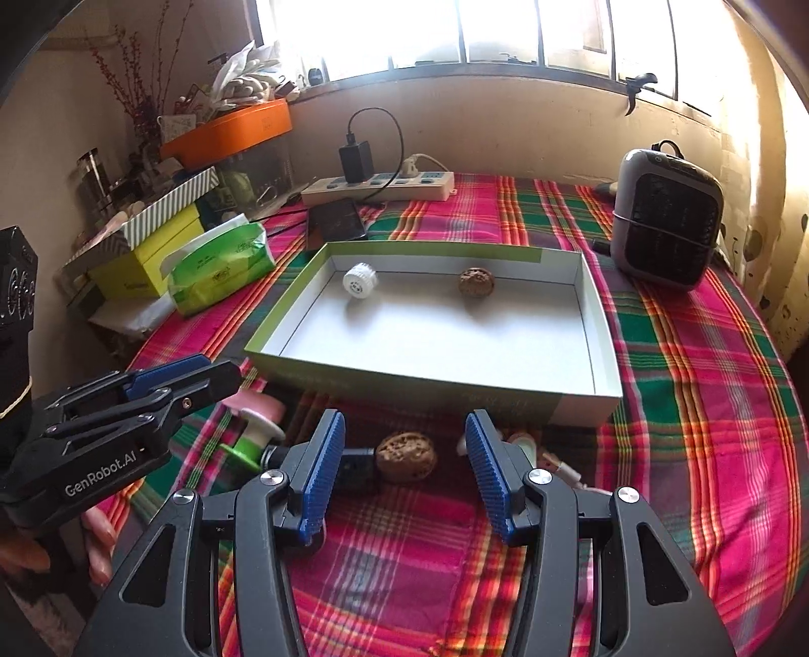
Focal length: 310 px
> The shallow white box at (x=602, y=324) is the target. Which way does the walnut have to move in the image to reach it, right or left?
right
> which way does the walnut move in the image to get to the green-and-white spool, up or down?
down
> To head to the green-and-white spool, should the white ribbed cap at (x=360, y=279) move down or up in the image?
down
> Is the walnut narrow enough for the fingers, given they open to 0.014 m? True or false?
false
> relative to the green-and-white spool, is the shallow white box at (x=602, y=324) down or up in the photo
up
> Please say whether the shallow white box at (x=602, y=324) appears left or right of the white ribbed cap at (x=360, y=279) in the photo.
right
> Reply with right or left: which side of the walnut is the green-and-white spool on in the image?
left
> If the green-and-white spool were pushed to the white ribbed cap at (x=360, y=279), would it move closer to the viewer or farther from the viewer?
farther
